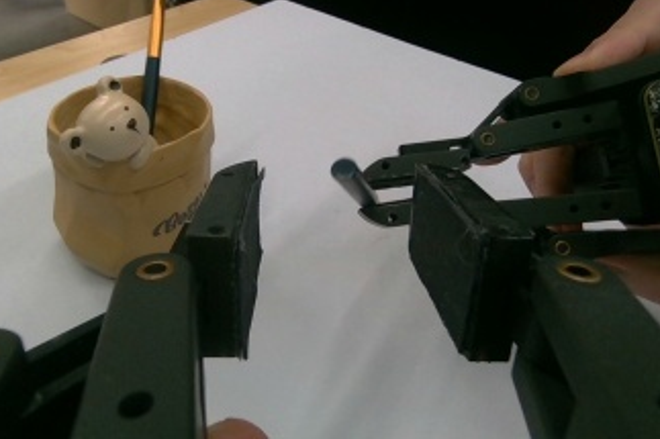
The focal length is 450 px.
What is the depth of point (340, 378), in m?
0.207
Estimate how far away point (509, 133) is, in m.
0.152
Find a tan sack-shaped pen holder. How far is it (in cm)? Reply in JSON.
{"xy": [127, 199], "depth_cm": 19.8}
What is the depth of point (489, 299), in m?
0.075
